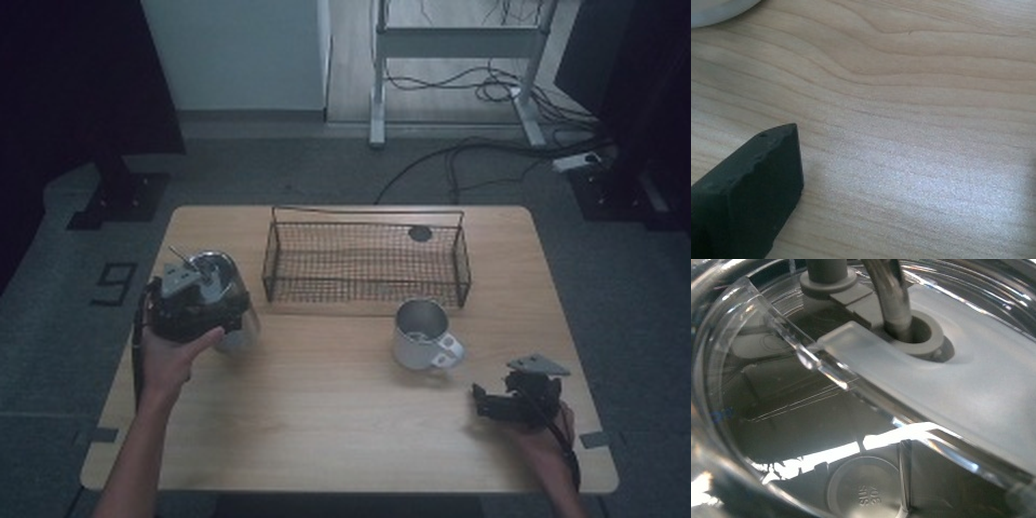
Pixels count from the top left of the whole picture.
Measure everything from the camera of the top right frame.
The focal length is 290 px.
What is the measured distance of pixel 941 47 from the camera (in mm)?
124

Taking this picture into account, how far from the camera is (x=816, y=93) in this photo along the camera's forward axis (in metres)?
0.12

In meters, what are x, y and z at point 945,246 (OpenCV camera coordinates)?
(0.026, 0.037, 0.091)

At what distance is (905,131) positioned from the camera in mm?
110

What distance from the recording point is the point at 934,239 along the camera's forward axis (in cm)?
9.3

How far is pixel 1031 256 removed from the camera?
0.09 m

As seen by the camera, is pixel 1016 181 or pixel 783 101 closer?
pixel 1016 181

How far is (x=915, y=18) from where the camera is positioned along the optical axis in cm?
13.3

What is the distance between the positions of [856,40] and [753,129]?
0.06 metres

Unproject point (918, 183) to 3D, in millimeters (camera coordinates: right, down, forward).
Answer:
(19, 19, 101)

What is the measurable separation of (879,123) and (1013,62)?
64 millimetres

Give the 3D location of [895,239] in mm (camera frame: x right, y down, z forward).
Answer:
(11, 36, 95)

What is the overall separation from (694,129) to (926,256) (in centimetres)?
9.8

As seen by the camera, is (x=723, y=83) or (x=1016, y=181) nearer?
(x=1016, y=181)

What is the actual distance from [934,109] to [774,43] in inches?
3.05

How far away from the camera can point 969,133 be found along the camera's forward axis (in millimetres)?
106

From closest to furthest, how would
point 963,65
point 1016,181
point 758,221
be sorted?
point 758,221 < point 1016,181 < point 963,65

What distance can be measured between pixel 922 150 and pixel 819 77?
0.05 meters

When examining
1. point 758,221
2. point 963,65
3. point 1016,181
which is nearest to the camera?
point 758,221

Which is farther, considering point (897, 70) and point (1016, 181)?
point (897, 70)

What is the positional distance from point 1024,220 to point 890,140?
5.4cm

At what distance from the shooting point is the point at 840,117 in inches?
4.56

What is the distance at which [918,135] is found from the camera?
0.355ft
